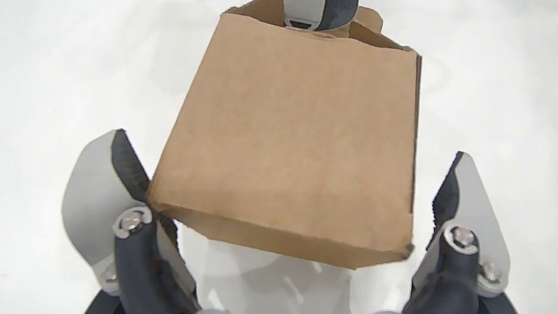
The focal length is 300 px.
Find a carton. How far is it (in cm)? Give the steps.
Location: (301, 101)
Edges: (183, 104), (414, 177)
Size in pixels = √((414 - 183)² + (177 - 104)²) = 242 px
True size ≈ 7.9 cm
Depth = focal length × true size / size in pixels = 300 × 7.9 / 242 = 9.8 cm
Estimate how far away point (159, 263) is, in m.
0.076
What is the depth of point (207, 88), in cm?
10.3
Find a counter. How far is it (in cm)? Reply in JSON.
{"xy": [545, 56], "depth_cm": 23.4}
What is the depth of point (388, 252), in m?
0.084
